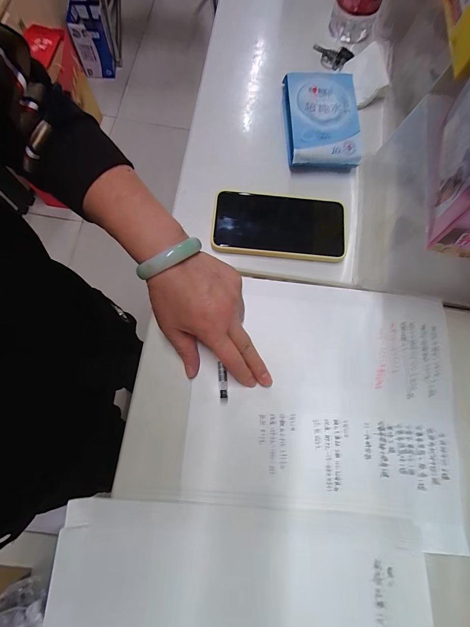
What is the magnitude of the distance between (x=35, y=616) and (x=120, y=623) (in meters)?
0.85

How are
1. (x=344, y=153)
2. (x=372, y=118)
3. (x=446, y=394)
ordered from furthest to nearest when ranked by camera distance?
(x=372, y=118)
(x=344, y=153)
(x=446, y=394)

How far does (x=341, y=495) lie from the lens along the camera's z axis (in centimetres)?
28.8

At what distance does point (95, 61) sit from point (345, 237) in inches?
57.54

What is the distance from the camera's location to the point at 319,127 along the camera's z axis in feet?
1.20

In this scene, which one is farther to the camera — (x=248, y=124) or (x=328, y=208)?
(x=248, y=124)

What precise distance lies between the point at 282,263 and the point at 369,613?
340 mm

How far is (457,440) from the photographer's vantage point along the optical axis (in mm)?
307

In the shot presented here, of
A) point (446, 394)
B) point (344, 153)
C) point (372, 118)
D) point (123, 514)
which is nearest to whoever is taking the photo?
point (123, 514)

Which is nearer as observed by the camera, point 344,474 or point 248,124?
point 344,474

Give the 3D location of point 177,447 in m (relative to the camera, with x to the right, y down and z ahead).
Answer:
(-0.058, 0.134, 0.295)

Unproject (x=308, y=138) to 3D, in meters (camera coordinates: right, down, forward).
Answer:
(0.090, -0.214, 0.362)

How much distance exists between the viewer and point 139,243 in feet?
0.87

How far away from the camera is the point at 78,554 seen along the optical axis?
0.884 ft

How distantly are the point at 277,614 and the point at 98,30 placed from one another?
1.66 meters

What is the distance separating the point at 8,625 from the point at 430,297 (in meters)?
1.22

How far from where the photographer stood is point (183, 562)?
27.4cm

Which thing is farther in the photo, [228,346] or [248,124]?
[248,124]

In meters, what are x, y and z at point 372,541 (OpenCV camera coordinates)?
(0.128, 0.212, 0.275)

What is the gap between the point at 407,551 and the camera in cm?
27.3

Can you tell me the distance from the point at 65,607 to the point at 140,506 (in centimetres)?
10.0

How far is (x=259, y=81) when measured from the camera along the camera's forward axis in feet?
1.33

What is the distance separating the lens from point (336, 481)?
0.959 feet
